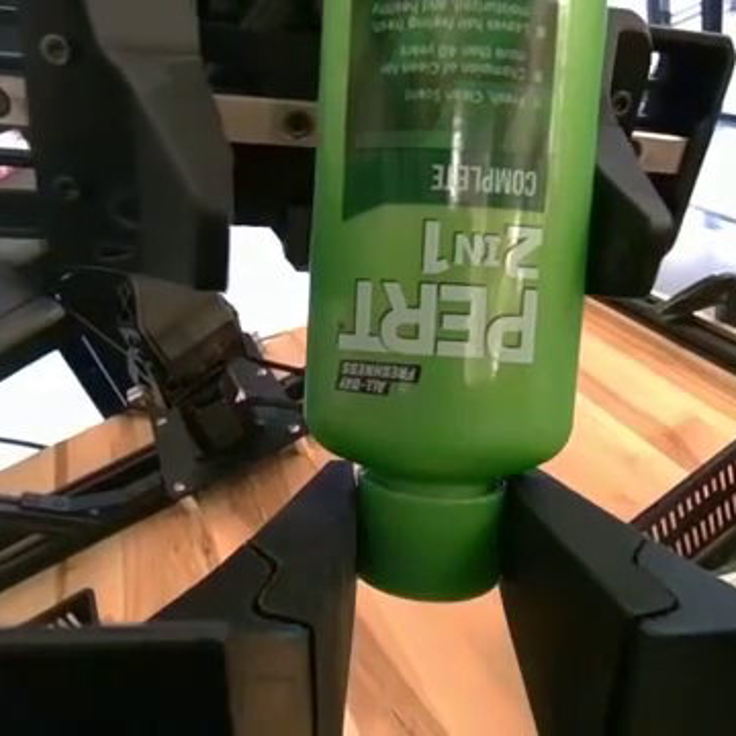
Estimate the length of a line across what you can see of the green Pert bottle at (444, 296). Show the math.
Actual size ≈ 3.6 cm
Opposite edges: (311, 290), (581, 303)
Size in the image = √((581 - 311)² + (303 - 290)²) = 270 px
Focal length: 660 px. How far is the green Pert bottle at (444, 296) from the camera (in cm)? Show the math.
Depth = focal length · actual size / size in the image = 660 · 3.6 / 270 = 8.8 cm
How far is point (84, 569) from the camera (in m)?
0.534
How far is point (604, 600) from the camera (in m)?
0.063
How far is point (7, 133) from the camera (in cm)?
14.6
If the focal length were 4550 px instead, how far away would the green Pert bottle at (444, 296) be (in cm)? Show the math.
Depth = focal length · actual size / size in the image = 4550 · 3.6 / 270 = 60.7 cm
